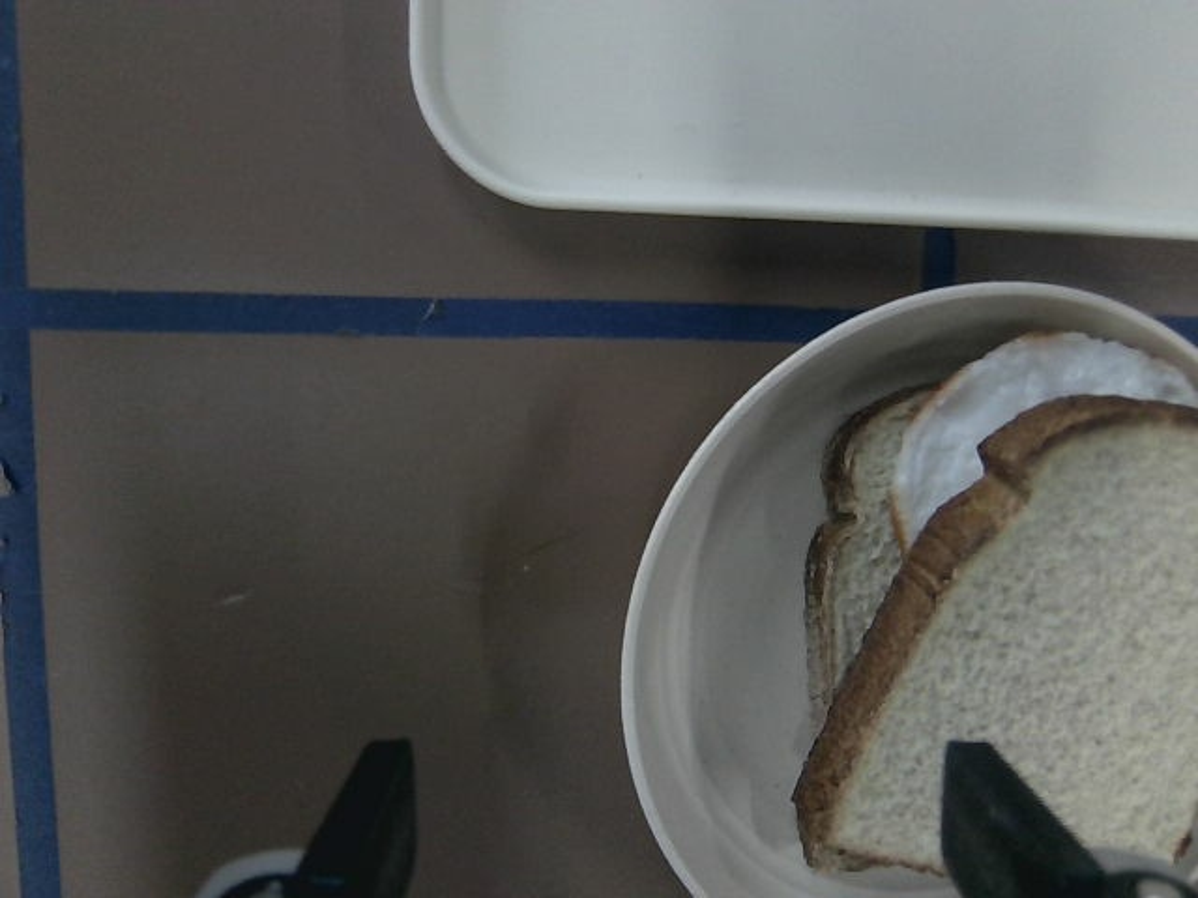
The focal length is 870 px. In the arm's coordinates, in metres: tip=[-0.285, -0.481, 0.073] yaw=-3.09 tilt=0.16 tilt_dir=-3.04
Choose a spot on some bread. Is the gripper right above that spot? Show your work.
Bread: pixel (854, 552)
Where the gripper would land: (622, 667)
Offset right in the image ≈ 0.064 m
Offset up in the image ≈ 0.024 m
Image right, in the arm's axes = (cos(yaw), sin(yaw)) = (cos(-3.09), sin(-3.09)) = (-0.999, -0.052)
Image up, in the arm's axes = (-sin(yaw), cos(yaw)) = (0.052, -0.999)
Move = offset right × image right + offset up × image up = 0.064 × (-0.999, -0.052) + 0.024 × (0.052, -0.999) = (-0.063, -0.027) m
Goal = tip + move = (-0.285, -0.481) + (-0.063, -0.027) = (-0.348, -0.508) m
Length of the move = √((-0.063)² + (-0.027)²) = 0.069 m
Lined up (within 0.02 m)? 0.069 ≥ 0.02, so no
